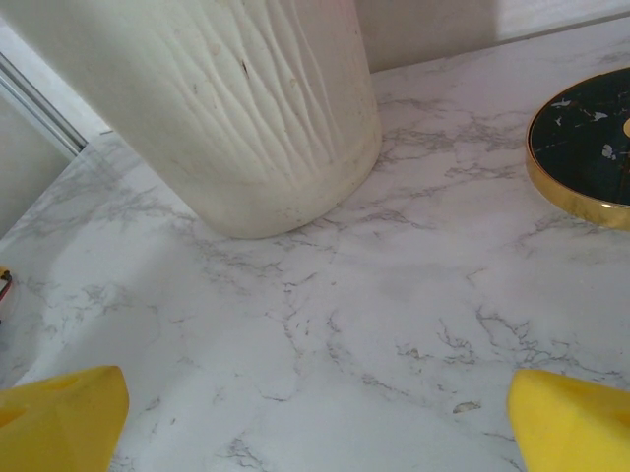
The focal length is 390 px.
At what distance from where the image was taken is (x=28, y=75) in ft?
2.20

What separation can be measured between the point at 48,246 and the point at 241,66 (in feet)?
1.45

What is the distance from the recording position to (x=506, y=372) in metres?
0.22

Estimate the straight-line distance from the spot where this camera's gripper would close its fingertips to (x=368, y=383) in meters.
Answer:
0.16

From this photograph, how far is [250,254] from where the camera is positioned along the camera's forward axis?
1.178 ft

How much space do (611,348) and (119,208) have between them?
0.53m

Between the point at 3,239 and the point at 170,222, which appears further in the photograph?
the point at 3,239

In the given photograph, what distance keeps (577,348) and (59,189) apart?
724 mm

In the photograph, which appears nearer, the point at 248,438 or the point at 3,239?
the point at 248,438

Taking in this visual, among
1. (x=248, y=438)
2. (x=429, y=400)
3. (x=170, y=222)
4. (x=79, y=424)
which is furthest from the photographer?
(x=170, y=222)

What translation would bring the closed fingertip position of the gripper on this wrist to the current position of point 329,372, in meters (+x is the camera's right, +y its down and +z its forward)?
(0.009, 0.052, 0.164)

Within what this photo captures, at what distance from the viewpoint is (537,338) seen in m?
0.22

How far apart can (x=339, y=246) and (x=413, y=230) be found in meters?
0.06

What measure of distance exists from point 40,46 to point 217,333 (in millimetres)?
232

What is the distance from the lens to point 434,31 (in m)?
0.44

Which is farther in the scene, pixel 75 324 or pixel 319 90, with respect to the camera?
pixel 75 324

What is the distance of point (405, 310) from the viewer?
0.868 feet

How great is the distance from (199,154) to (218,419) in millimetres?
189

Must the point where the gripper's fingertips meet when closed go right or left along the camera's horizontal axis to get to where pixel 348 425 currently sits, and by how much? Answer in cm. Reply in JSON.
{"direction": "right", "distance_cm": 2.0}

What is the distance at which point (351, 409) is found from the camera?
0.24m

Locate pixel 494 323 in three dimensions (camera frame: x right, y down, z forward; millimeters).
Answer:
(110, 51, 236)

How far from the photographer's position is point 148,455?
26.8 cm

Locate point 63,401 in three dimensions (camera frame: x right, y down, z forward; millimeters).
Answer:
(-47, 31, 72)

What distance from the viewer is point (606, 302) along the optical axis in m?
0.22

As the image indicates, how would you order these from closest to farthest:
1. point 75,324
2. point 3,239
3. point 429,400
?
point 429,400 < point 75,324 < point 3,239

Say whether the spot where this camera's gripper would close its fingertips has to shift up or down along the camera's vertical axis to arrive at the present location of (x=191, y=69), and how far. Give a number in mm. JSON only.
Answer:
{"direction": "up", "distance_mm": 139}

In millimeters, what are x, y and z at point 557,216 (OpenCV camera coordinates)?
(168, -15, 265)
